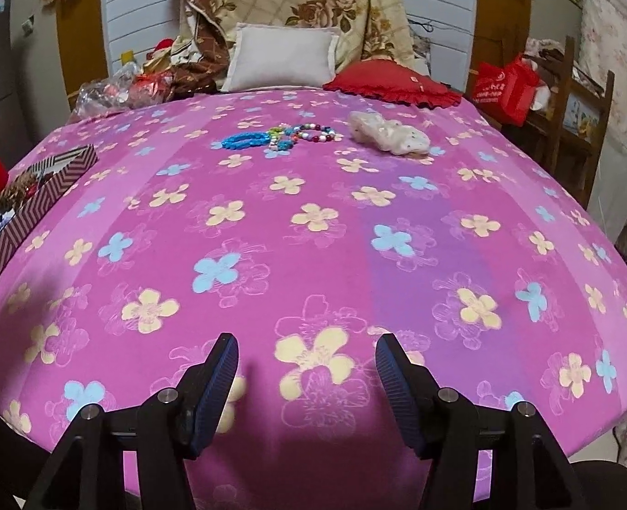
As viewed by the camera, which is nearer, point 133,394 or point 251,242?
point 133,394

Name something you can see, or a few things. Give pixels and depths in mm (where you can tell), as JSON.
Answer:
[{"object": "red bag", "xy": [505, 84], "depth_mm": 803}, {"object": "box", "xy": [48, 192]}, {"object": "bracelets", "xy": [281, 137]}]

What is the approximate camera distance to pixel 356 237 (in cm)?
23.1

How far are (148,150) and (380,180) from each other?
1.223ft

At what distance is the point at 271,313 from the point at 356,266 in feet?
0.237

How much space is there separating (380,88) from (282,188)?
0.589m

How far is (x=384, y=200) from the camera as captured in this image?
0.276 metres

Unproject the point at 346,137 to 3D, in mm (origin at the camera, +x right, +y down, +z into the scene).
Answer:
(53, -182, 411)

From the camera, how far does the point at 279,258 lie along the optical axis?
8.28 inches

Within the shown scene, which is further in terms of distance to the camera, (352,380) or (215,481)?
(352,380)

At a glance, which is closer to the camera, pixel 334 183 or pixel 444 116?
pixel 334 183

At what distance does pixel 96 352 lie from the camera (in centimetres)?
14.0

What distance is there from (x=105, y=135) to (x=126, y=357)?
26.46 inches

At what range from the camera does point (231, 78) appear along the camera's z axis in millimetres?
862

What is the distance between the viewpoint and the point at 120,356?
0.142 m

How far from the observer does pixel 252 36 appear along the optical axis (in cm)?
86.4

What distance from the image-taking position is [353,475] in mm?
103

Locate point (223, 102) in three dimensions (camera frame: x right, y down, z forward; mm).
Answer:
(-224, -393, 620)
